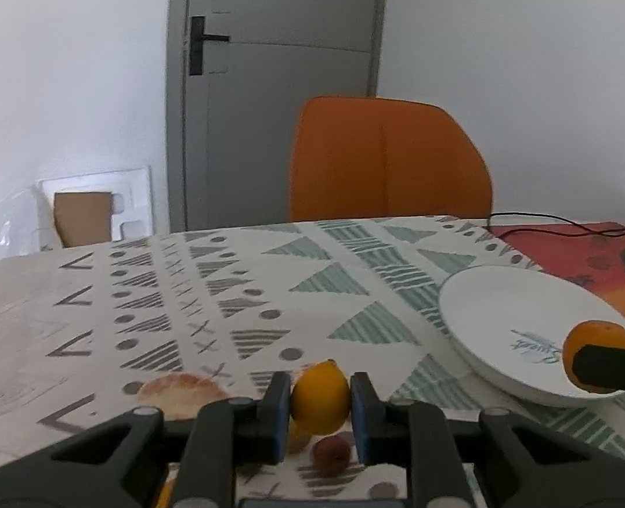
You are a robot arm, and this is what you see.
Question: Given 30 inches, is the spot at column 199, row 33 nearer the camera than that?
(A) Yes
(B) No
Answer: B

Question: Depth estimate for the spot at column 330, row 277, please.
(A) 32.2 inches
(B) 17.9 inches
(C) 58.0 inches
(D) 104.5 inches
Answer: B

Question: If I'm looking through this camera, how far away is the spot at column 455, row 321?
(A) 23.8 inches
(B) 13.9 inches
Answer: B

Question: Give the depth of the spot at column 492, row 453 relative to the camera.
(A) 1.8 inches
(B) 3.1 inches
Answer: B

Question: Estimate depth: the spot at column 105, row 160.
(A) 60.5 inches
(B) 39.8 inches
Answer: A

